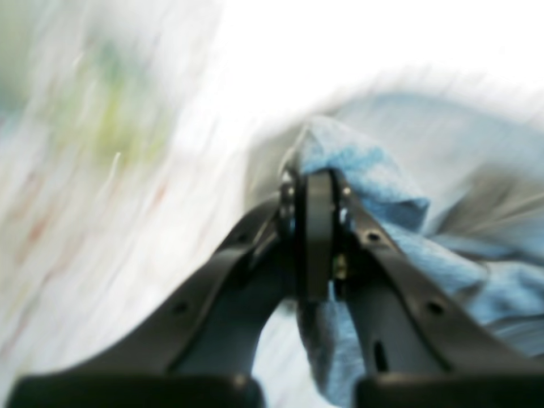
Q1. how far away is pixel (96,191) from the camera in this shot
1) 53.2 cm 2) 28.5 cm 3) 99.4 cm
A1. 2) 28.5 cm

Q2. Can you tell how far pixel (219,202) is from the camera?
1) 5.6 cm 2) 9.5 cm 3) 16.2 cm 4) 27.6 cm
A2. 4) 27.6 cm

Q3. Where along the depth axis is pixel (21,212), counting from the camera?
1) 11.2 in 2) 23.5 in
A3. 1) 11.2 in

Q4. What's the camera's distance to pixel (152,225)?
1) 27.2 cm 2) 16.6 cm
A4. 1) 27.2 cm

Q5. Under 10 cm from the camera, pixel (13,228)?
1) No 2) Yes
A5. 1) No

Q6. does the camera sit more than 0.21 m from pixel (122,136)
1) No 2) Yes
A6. 2) Yes

